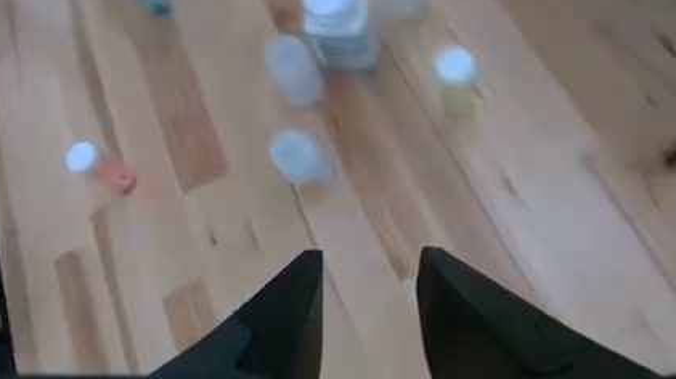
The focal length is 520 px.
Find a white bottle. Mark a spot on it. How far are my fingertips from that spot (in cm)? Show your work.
Where the fingertips would meet: pixel (373, 272), depth ≈ 10.9 cm
White bottle: pixel (339, 29), depth ≈ 38.0 cm
Forward = object depth − fingertip depth = 38.0 − 10.9 = 27.1 cm
Right of the fingertips ≈ 0.2 cm
Down from the fingertips ≈ -13.1 cm
Total distance = √(forward² + right² + down²) = √(27.1² + 0.2² + (-13.1)²) = 30.1 cm
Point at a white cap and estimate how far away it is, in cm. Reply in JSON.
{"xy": [82, 154], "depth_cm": 40.8}
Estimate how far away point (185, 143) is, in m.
0.462
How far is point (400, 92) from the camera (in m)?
0.425
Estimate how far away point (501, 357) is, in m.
0.066
